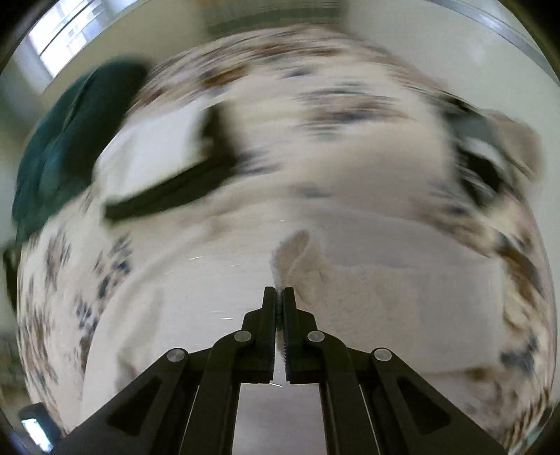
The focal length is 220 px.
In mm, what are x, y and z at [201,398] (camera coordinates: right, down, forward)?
(-21, 45, 45)

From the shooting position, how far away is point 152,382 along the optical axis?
1.93 inches

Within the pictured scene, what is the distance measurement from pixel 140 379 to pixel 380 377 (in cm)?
7.8

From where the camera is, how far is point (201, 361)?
0.07 meters

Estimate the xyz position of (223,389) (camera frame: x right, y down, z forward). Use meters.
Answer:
(-0.016, 0.044, 0.050)

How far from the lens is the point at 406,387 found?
1.89 inches

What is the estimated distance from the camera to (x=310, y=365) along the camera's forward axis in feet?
0.21

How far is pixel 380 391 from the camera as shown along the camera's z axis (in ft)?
0.16

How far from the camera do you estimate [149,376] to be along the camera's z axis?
0.166ft

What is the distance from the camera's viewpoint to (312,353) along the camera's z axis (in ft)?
0.23

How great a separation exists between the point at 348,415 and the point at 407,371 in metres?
0.03

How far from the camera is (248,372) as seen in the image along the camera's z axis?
6.3 centimetres

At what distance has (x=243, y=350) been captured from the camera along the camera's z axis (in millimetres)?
70

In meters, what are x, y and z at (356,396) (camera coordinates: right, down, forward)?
(0.022, 0.044, 0.045)
